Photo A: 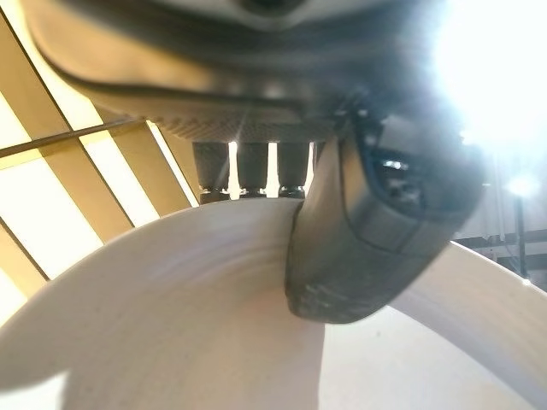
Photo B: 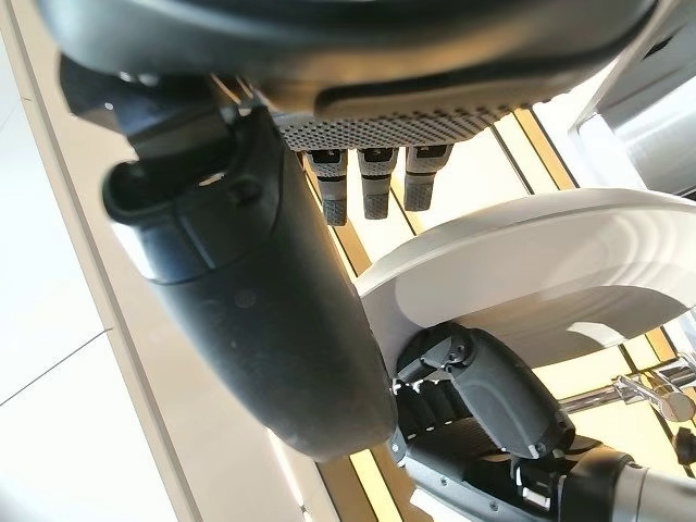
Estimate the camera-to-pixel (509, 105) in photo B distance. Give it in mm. 58
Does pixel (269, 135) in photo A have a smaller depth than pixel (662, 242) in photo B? Yes.
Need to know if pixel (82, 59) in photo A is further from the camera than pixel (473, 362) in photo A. No.
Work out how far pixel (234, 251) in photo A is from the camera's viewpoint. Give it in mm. 94
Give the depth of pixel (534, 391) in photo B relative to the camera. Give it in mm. 199
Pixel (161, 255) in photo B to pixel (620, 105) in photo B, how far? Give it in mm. 528
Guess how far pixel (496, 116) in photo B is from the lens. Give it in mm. 65
